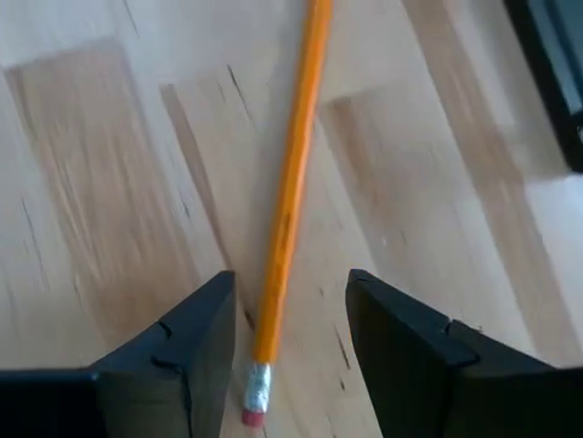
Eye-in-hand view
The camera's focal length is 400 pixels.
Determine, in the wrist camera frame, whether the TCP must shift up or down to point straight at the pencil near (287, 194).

up

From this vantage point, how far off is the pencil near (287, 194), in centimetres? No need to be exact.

13

